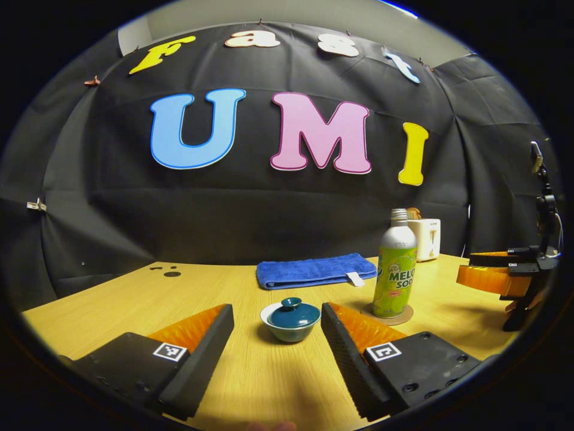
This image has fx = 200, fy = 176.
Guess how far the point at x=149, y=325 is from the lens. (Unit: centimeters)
18.6 cm

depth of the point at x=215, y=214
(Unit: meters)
0.562 m

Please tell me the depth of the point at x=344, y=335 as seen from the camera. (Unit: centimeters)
8.7 cm

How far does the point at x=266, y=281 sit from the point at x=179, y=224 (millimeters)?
359 mm

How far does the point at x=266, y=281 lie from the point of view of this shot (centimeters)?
40.0 cm

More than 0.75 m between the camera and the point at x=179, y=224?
No

